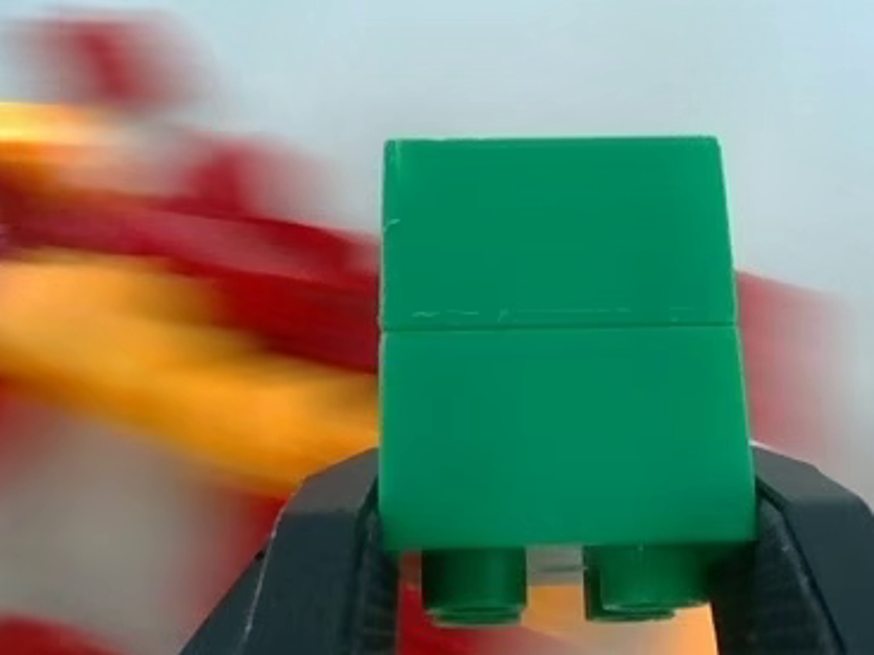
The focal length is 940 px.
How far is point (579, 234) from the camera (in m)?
0.09
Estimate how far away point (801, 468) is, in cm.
8.9
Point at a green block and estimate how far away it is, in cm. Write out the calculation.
Location: (508, 232)
Edges: (385, 236), (728, 231)
Span in the image = sqrt((728 - 385)^2 + (236 - 231)^2) = 343 px
True span: about 3.3 cm
Distance from the camera = focal length * true span / span in the image = 940 * 3.3 / 343 = 9.0 cm
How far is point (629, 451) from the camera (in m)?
0.08
